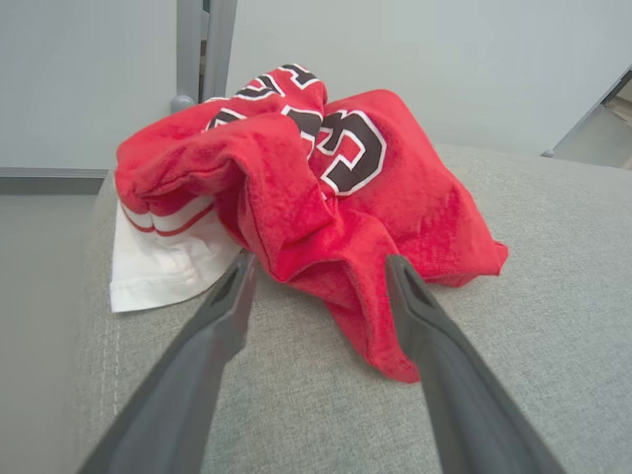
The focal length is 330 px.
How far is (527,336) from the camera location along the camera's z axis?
0.217 metres

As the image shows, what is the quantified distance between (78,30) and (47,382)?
467 millimetres

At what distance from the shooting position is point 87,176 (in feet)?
1.876

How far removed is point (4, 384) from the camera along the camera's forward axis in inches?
15.09

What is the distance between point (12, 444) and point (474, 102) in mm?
969

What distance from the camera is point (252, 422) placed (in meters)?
0.148

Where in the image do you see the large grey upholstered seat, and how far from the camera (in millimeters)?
[546, 295], 251 millimeters

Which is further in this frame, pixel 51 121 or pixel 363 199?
pixel 51 121

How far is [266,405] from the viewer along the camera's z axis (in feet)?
0.501

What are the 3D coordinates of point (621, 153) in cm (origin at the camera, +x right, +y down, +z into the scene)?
(235.2, -64.8, 244.2)

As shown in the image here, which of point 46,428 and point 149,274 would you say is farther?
point 46,428

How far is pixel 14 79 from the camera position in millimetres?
423

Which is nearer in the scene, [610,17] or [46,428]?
[46,428]

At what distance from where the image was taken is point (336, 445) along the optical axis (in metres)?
0.147

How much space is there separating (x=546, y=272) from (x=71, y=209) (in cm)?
71.2

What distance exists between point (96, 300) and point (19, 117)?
0.465 metres

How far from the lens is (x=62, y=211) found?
56.3 centimetres

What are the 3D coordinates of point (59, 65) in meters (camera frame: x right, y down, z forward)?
(-0.360, -0.242, 0.431)
